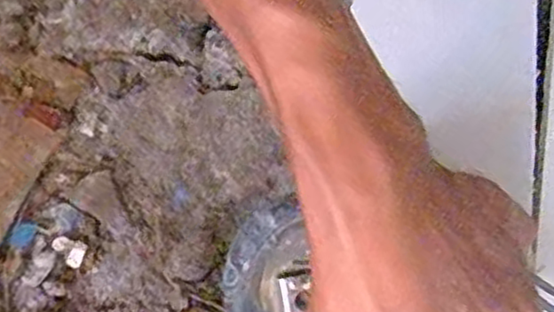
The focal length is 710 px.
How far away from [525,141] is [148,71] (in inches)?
8.85

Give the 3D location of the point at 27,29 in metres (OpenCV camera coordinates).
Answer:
(-0.158, -0.081, 0.467)

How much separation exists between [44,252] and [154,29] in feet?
0.484

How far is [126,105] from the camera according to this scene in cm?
42.8

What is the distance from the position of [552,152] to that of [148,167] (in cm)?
21.8

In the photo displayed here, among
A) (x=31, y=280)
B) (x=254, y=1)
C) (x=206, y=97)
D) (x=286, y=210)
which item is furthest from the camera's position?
(x=206, y=97)

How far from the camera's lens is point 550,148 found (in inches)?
13.31

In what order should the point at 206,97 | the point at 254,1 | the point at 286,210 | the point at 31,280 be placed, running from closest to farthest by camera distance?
1. the point at 254,1
2. the point at 286,210
3. the point at 31,280
4. the point at 206,97

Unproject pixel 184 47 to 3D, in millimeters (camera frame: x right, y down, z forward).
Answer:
(-57, -67, 446)

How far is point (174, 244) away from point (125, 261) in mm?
26

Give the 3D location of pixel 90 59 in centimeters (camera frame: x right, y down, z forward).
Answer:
(-11.4, -5.9, 44.5)

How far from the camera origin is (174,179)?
407 millimetres

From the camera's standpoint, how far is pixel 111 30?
45.1 centimetres

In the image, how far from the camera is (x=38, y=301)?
379 mm

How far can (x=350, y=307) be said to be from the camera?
0.700ft

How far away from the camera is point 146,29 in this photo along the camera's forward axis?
1.466ft

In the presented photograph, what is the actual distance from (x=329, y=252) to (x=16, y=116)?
0.914 ft

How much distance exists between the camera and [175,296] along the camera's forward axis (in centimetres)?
36.8

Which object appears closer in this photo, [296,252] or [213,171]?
[296,252]

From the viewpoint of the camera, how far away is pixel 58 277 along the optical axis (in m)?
0.385

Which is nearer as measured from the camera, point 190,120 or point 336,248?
point 336,248

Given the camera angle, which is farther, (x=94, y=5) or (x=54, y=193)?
(x=94, y=5)

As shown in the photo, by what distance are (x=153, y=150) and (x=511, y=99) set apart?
20.1cm
